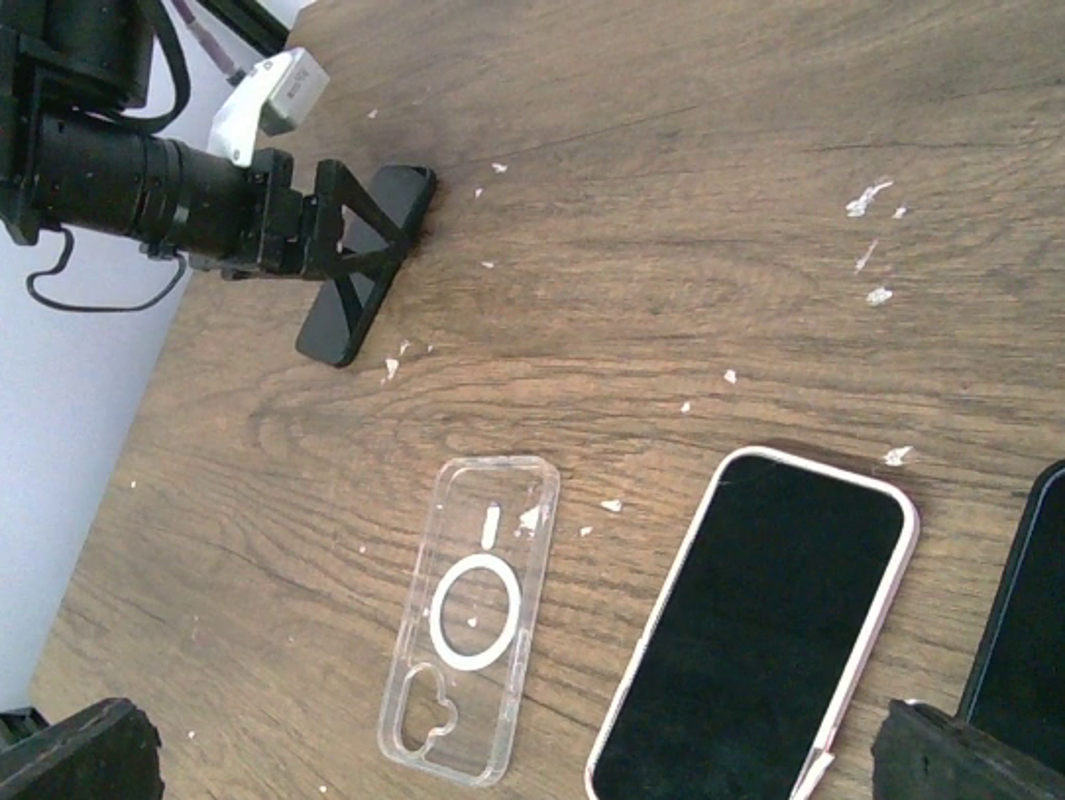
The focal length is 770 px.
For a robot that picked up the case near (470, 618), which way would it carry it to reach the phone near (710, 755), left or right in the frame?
Right

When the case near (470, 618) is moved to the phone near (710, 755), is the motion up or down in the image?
Down

